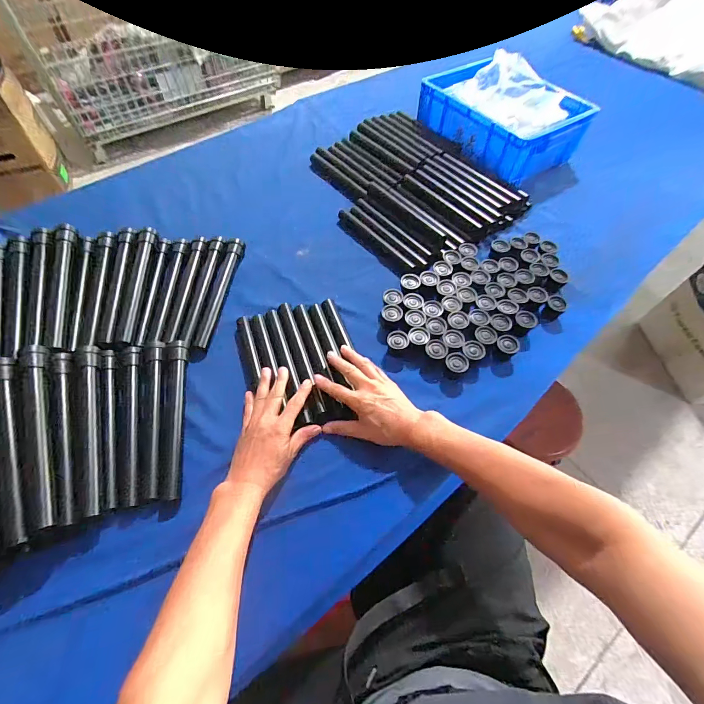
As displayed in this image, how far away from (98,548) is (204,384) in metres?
0.241

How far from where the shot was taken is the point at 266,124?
3.062 feet

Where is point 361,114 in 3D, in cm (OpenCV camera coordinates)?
(2.3, -60.6, 92.5)

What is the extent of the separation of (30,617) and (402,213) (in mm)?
819

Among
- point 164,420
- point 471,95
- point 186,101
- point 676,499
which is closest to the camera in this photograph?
point 164,420

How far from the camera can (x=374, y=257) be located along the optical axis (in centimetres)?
71.7

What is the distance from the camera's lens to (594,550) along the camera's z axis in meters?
0.312

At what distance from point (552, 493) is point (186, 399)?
0.492 meters

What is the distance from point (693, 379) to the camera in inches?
48.81

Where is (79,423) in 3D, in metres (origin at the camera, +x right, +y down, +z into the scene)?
(-0.370, 0.097, 0.492)

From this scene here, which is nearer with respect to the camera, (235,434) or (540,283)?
(235,434)

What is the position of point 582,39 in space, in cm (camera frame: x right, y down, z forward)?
(74.4, -100.9, 116.6)

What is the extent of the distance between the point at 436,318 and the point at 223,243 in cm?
43.2

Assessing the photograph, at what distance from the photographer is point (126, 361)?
56.4cm

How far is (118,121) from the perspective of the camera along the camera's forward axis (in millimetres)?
1818

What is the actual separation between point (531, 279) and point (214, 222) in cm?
65.1

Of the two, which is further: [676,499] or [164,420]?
[676,499]

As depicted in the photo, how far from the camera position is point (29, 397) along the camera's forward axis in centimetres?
47.9

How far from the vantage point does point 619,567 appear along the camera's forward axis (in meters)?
0.295

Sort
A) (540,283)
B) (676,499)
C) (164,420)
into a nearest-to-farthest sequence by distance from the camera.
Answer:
1. (164,420)
2. (540,283)
3. (676,499)

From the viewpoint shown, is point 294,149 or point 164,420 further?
point 294,149

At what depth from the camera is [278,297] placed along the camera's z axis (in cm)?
67.1

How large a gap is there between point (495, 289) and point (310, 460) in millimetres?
428
